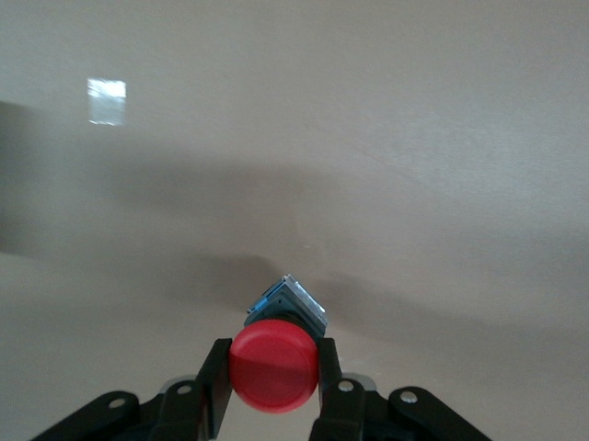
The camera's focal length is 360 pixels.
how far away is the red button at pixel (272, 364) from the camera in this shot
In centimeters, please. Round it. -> Around 14 centimeters.
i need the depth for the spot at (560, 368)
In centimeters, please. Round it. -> Around 26 centimeters.
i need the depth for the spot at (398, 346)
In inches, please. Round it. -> Around 10 inches.
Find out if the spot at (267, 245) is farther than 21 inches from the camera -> No.
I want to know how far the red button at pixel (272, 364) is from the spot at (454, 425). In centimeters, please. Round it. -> Around 7 centimeters.
